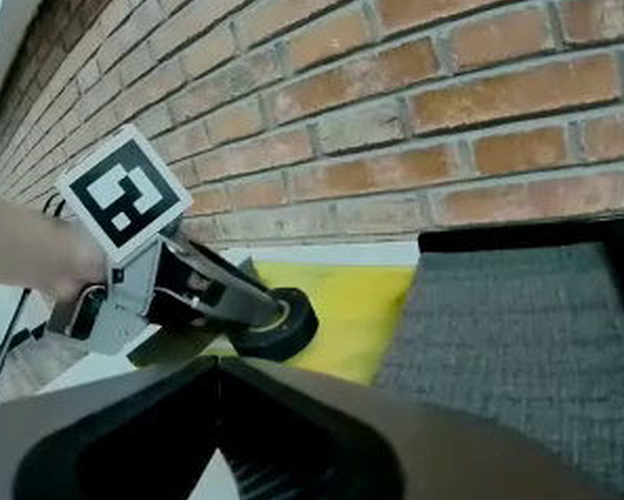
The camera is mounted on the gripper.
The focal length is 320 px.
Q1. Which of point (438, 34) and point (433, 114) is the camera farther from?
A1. point (433, 114)

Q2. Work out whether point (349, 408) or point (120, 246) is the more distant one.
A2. point (120, 246)

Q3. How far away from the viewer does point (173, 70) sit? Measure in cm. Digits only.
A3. 43.4

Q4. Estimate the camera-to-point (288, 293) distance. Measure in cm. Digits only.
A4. 27.4

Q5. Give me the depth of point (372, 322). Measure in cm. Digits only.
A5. 30.4

